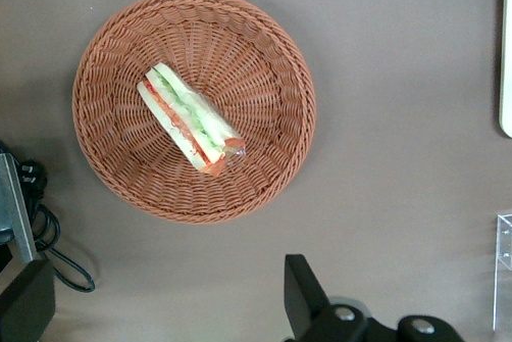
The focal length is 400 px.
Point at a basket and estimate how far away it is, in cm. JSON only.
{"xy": [102, 142], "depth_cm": 50.6}
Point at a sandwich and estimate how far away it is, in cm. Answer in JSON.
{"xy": [190, 118], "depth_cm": 44.6}
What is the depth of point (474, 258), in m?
0.60
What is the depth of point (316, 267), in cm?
60.5
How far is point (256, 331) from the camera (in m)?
0.64
